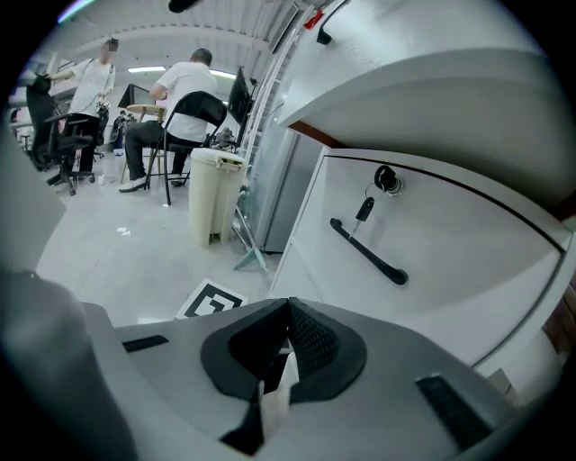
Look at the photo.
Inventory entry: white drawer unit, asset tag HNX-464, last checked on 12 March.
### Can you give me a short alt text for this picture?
Fisheye view from a gripper facing a white drawer with a key in its lock, with people in a bright workspace behind.

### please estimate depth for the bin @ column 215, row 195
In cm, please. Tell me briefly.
Depth: 48.5 cm.

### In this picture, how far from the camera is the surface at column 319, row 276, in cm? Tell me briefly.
The surface at column 319, row 276 sits about 20.3 cm away.

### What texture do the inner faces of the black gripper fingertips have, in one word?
Ridged

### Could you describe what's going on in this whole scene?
A gripper with black fingertips is pointed towards a white drawer or cabinet front that has a dark handle and a key hanging from its lock. In the background, one person in a white top is seated on a black chair and another is standing near an office chair. The room is bright, with a pale floor and ceiling lights.

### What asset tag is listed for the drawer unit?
HNX-464

